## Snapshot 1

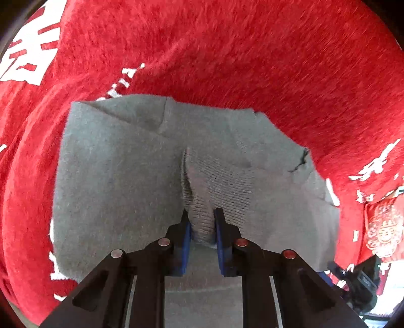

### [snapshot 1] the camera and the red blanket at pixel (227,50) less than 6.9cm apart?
no

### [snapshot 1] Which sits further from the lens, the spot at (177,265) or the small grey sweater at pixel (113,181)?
The small grey sweater at pixel (113,181), by depth.

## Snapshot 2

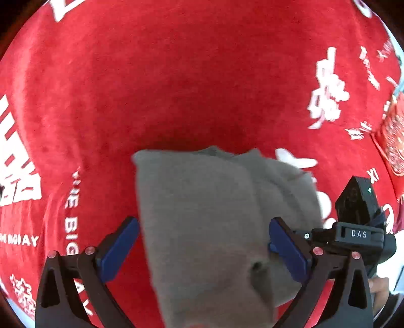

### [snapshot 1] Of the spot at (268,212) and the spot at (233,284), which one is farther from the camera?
The spot at (268,212) is further.

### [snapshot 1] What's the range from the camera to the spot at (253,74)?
Estimated at 13.6cm.

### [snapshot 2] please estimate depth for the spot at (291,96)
It's 22.2cm away.

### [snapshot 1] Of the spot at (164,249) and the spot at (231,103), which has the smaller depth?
The nearer one is the spot at (164,249).

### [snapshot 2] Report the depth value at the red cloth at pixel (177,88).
Estimated at 18.9cm.

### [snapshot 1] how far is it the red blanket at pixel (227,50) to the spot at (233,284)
I get 23.3cm.

